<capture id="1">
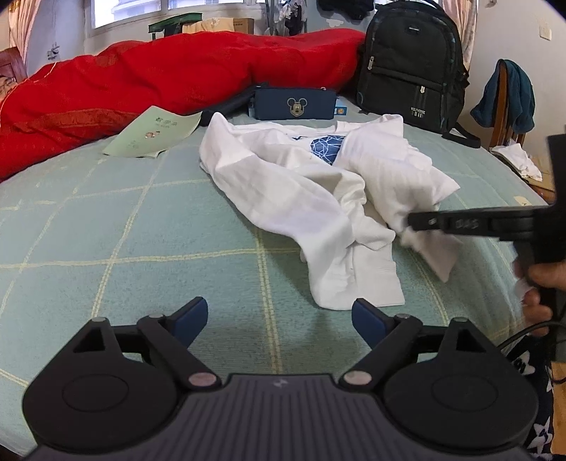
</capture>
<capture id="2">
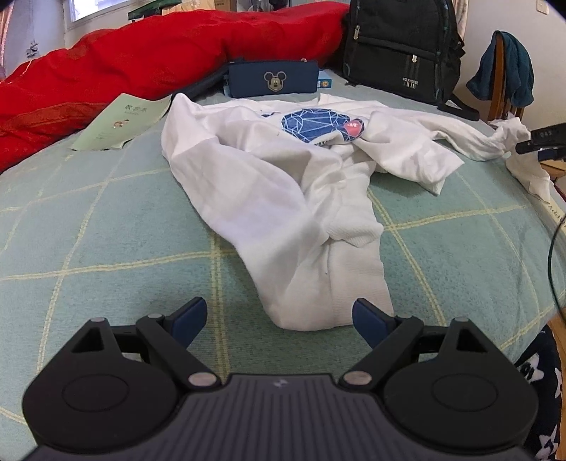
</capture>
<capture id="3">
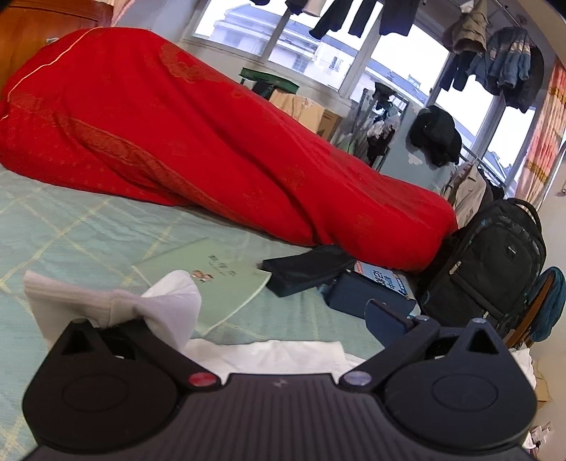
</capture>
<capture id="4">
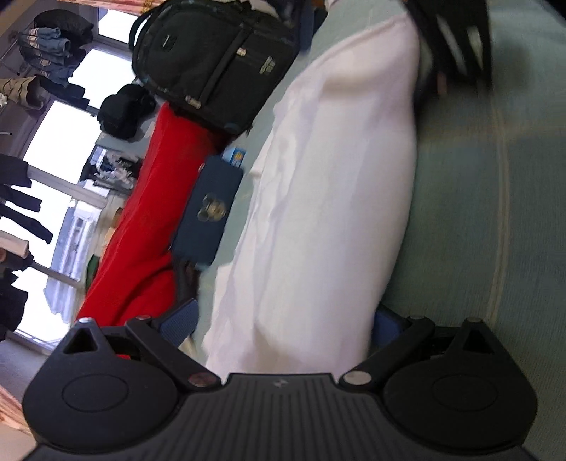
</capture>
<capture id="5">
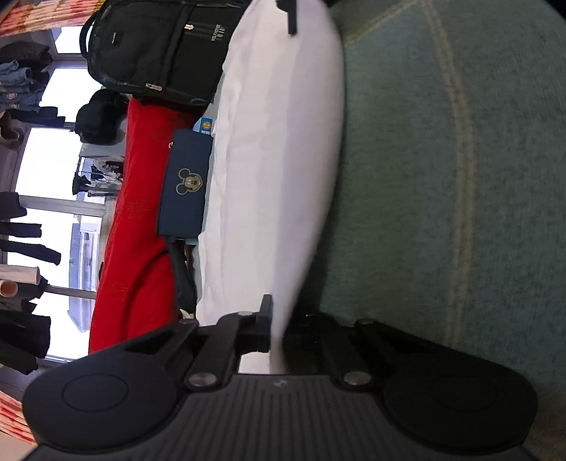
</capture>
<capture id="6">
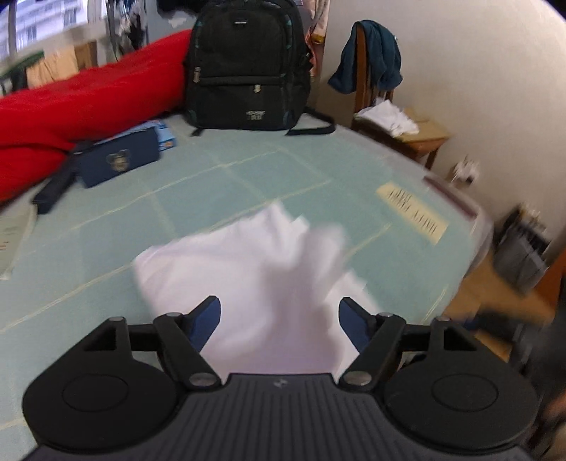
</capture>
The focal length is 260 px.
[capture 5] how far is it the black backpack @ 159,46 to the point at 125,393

66.7cm.

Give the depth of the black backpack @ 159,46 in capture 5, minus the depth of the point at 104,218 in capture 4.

-153.5cm.

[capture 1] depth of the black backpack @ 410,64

56.0cm.

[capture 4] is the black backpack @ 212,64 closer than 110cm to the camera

Yes.

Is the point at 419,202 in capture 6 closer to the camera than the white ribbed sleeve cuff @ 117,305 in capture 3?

No.

